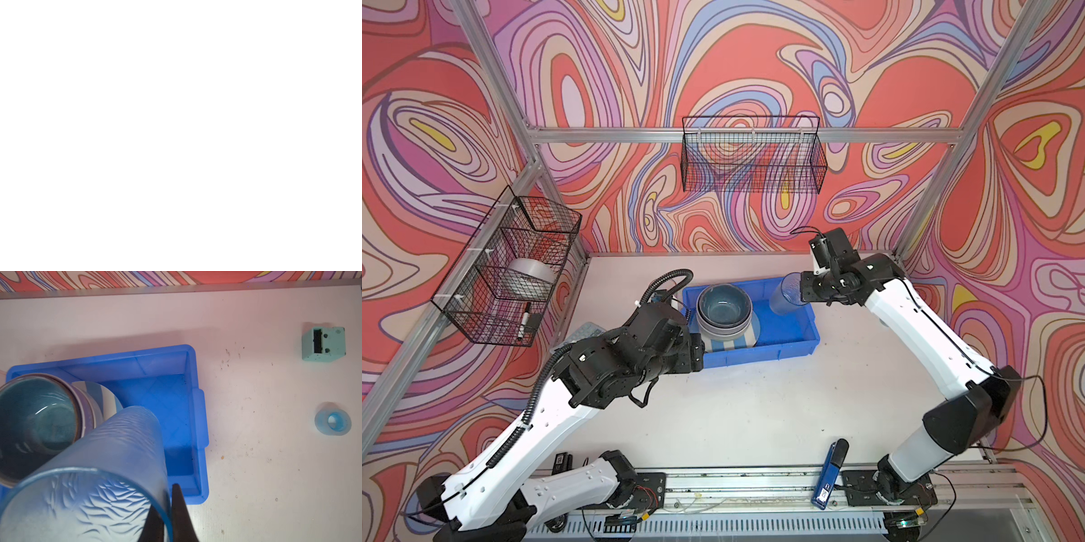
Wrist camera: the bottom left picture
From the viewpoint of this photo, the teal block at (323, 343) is 33.3 cm away.
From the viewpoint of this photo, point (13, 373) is 26.5 cm away.
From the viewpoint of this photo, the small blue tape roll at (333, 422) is 34.0 cm away.
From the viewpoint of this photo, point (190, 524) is 6.4 cm away.
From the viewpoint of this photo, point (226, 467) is 33.2 cm away.
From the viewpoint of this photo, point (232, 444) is 33.8 cm away.
